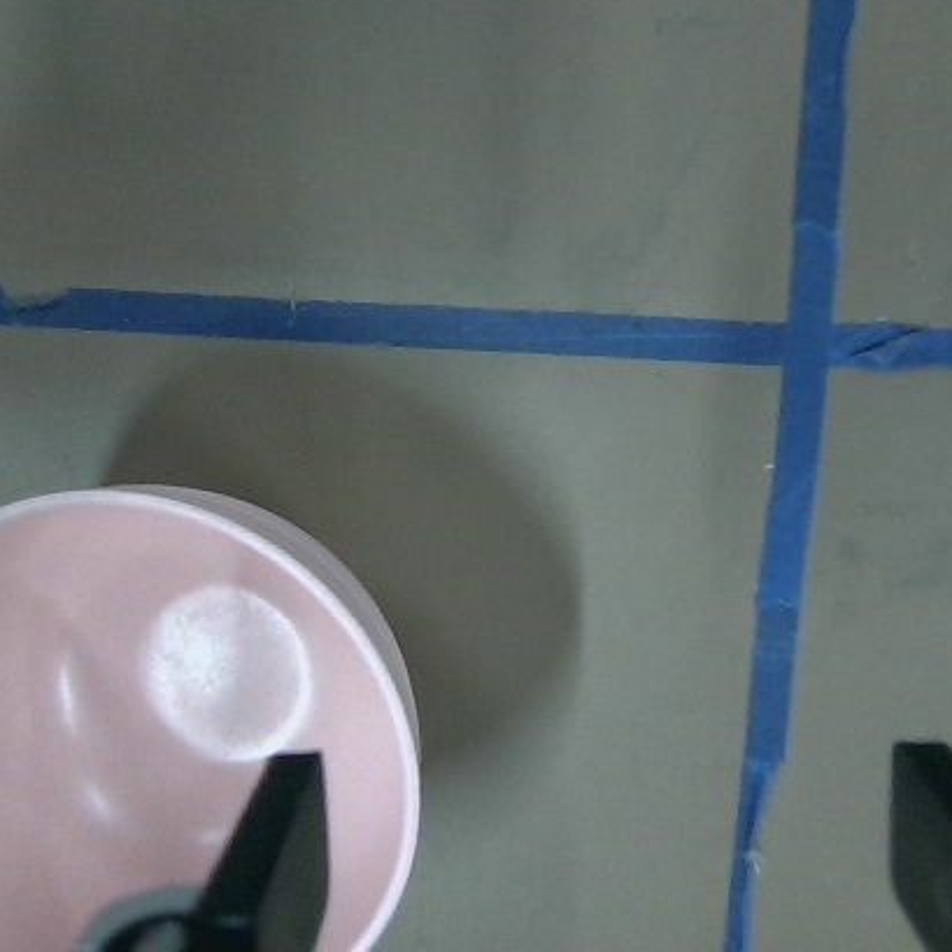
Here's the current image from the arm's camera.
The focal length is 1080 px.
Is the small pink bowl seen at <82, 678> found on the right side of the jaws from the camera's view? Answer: no
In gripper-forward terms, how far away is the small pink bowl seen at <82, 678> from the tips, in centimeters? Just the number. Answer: 11
